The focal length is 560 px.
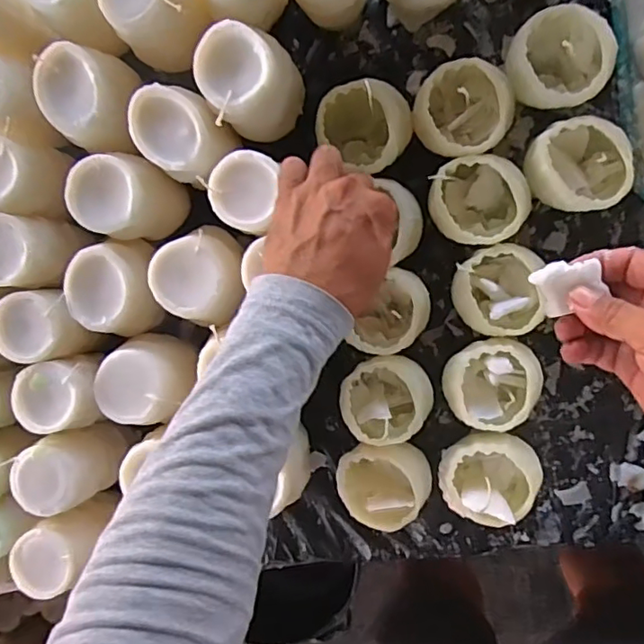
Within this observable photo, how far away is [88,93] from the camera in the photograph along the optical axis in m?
0.432

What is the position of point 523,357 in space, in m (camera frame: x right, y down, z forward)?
(0.158, 0.028, 0.442)

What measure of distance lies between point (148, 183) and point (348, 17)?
0.706 ft

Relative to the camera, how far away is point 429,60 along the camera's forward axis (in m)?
0.493

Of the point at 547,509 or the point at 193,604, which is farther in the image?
the point at 547,509

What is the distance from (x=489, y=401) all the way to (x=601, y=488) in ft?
0.467

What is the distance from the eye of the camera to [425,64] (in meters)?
0.495

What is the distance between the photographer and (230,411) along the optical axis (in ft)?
1.015

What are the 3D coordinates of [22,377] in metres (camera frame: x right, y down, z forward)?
(-0.242, 0.045, 0.454)

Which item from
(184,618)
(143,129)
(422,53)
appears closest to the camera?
(184,618)

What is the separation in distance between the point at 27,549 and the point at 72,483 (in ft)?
0.229

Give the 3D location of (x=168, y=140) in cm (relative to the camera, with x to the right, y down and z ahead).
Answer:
(-11.8, -14.0, 43.3)

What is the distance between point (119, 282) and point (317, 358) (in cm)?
20.0

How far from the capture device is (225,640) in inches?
11.43

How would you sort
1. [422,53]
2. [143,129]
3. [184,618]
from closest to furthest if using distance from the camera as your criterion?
[184,618] < [143,129] < [422,53]

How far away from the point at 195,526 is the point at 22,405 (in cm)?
25.0

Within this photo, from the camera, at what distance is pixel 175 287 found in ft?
1.439

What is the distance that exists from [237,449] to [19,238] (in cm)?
27.8

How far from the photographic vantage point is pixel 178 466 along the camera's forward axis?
29.7cm

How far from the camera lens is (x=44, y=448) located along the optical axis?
456mm

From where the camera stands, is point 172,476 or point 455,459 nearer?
point 172,476

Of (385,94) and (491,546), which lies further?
(491,546)

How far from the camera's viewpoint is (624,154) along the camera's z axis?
421 mm
